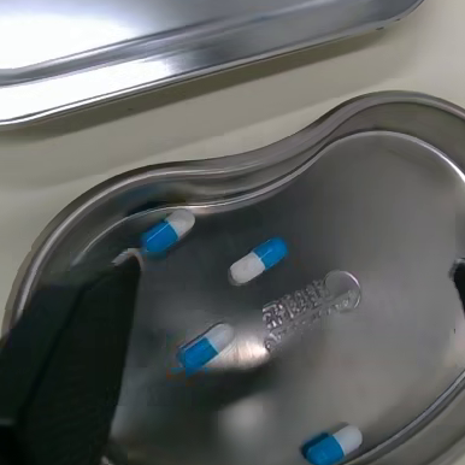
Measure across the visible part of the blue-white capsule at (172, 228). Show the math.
Actual size ≈ 1.9 cm
Edge pixels: (143, 249), (192, 214)
Apparent size = √((192 - 143)² + (249 - 214)²) = 60 px
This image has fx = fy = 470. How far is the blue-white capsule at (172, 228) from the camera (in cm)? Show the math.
Depth = focal length · actual size / apparent size = 470 · 1.9 / 60 = 14.9 cm
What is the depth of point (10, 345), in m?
0.063
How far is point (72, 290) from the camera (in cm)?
7.3
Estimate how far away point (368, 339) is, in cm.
16.4
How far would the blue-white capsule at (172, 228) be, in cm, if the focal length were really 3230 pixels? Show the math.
Depth = focal length · actual size / apparent size = 3230 · 1.9 / 60 = 102.3 cm
